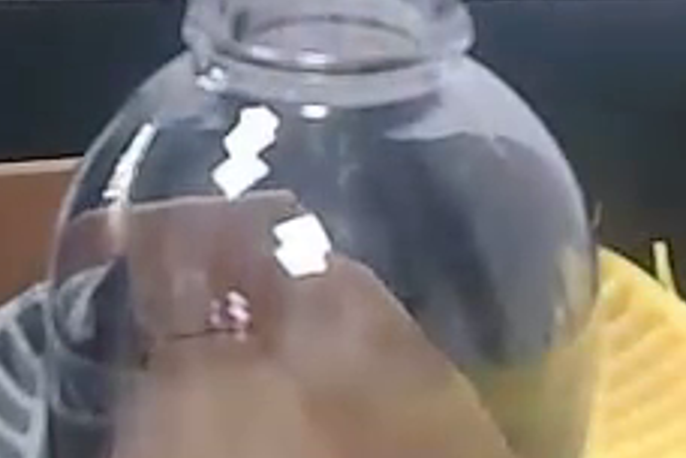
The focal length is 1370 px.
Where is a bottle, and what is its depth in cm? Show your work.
Position in the image: (326, 281)
Opposite edges: (49, 314), (588, 314)
Span in pixels = 588 - 49 = 539 px
Actual span ≈ 4.1 cm
Distance from the camera = focal length × actual span / span in pixels = 1370 × 4.1 / 539 = 10.4 cm
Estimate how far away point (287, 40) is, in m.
0.097
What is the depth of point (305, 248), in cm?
9.5
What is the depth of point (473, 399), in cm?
9.7
